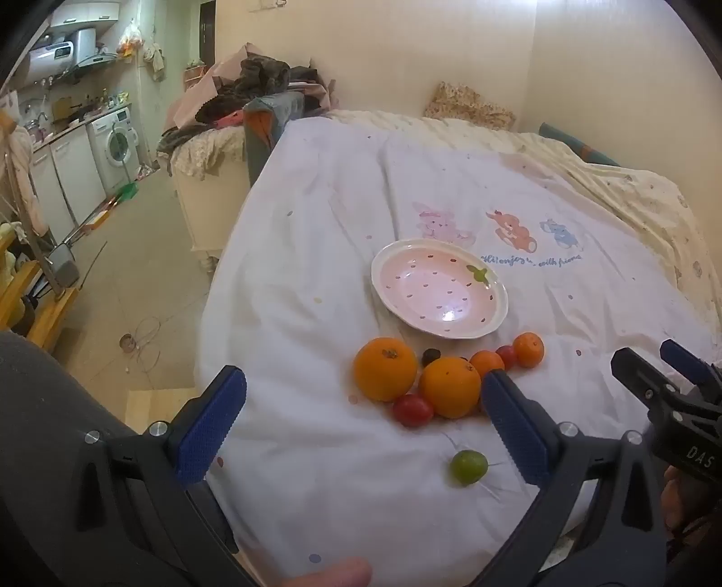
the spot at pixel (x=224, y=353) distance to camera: 0.285 metres
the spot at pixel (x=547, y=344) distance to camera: 0.322 metres
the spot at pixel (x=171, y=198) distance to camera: 1.572 metres
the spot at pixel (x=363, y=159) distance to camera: 0.678 metres
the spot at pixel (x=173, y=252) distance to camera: 1.157 metres
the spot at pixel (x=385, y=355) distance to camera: 0.249 metres
